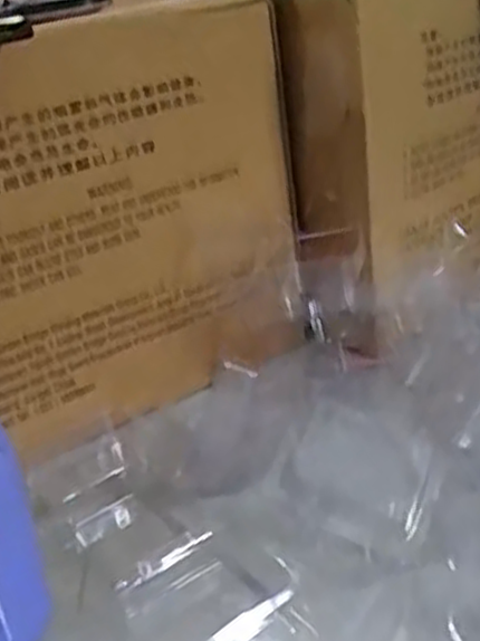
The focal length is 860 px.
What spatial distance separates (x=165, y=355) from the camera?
624mm

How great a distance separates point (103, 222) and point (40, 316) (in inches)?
2.85

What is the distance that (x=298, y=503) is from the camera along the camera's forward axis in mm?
509

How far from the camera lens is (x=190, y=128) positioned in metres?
0.579

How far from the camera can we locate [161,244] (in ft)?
1.959

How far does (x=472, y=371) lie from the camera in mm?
575

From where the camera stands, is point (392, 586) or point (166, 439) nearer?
point (392, 586)

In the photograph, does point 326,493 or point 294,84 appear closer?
point 326,493

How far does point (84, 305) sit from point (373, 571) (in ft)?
0.834

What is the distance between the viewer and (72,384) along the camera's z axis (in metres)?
0.597

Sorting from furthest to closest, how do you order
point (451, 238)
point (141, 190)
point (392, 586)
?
point (451, 238) > point (141, 190) > point (392, 586)

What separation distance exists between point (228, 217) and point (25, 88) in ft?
0.556

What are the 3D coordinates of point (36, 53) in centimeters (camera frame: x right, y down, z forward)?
(-11.8, -15.6, 50.6)

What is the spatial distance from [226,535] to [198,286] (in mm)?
190

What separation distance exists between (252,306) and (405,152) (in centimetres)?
16.0

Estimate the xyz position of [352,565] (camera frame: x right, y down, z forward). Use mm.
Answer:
(61, 132, 470)

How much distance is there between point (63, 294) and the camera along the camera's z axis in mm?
573

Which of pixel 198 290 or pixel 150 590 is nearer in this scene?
pixel 150 590

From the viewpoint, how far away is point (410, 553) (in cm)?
46.9

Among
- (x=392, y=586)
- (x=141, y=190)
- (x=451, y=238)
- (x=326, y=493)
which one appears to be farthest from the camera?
(x=451, y=238)

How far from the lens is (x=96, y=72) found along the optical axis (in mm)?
528

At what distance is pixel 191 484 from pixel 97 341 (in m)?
0.121

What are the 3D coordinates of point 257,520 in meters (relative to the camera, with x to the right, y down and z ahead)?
(0.011, 0.116, 0.506)
